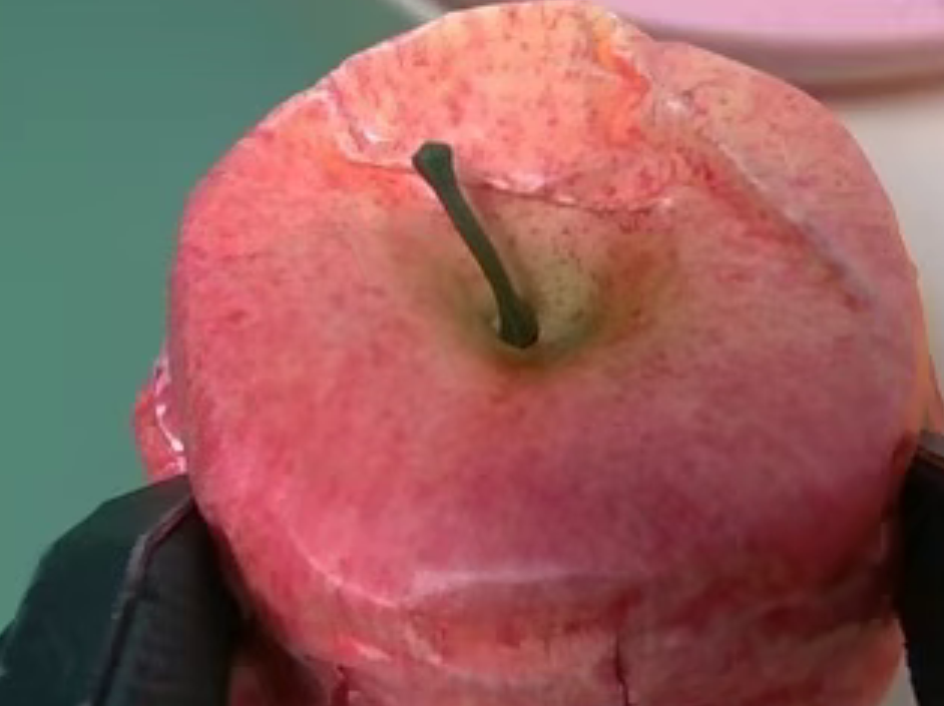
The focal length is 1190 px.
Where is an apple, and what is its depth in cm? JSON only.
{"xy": [545, 395], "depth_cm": 8.4}
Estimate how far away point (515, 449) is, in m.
0.081
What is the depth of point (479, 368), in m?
0.086
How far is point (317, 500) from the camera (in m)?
0.081
